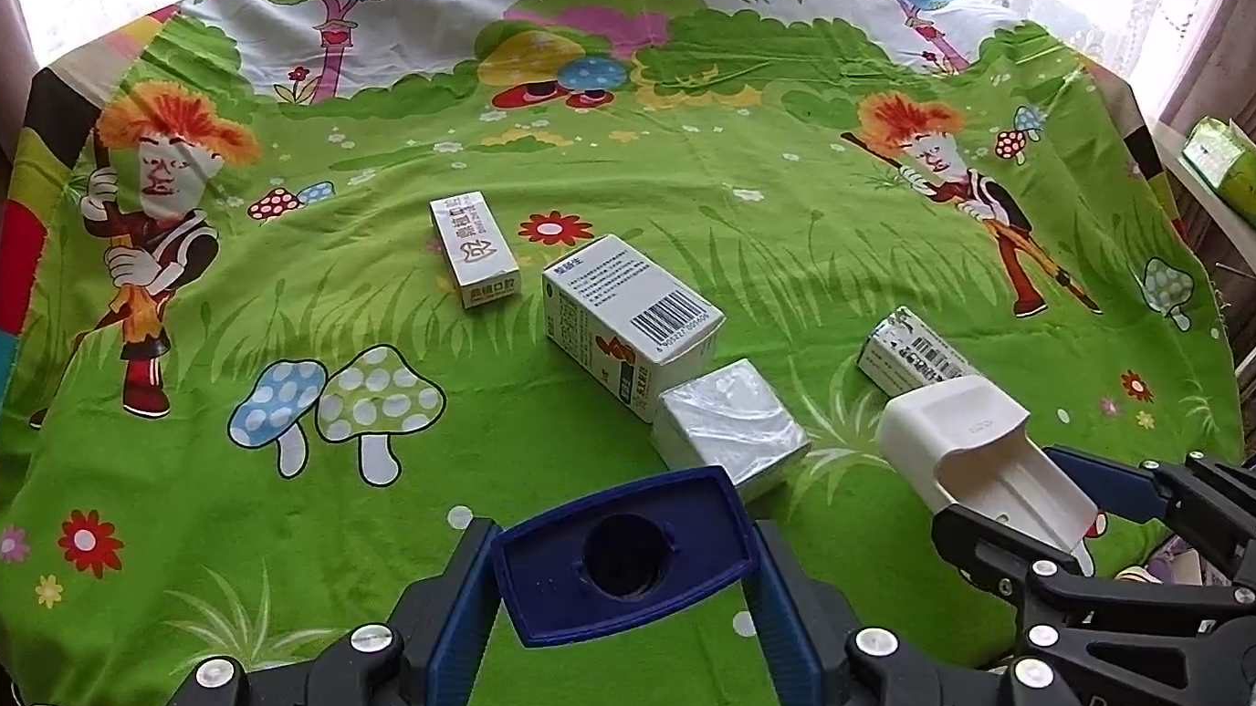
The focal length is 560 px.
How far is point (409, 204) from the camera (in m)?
0.310
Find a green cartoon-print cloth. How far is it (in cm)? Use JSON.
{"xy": [257, 413], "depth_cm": 21.4}
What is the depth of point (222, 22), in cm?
31.8
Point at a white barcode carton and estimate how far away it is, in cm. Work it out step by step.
Position in the image: (618, 310)
Edge pixels: (560, 260), (694, 377)
Size in pixels = sqrt((694 - 560)**2 + (377 - 260)**2) = 178 px
Actual size ~ 7.3 cm
Depth = focal length * actual size / size in pixels = 560 * 7.3 / 178 = 23.0 cm
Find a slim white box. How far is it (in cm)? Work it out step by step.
Position in the image: (486, 274)
Edge pixels: (446, 256), (503, 236)
Size in pixels = sqrt((503 - 446)**2 + (256 - 236)**2) = 60 px
Actual size ~ 3.0 cm
Depth = focal length * actual size / size in pixels = 560 * 3.0 / 60 = 28.0 cm
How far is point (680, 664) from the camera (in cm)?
17.4
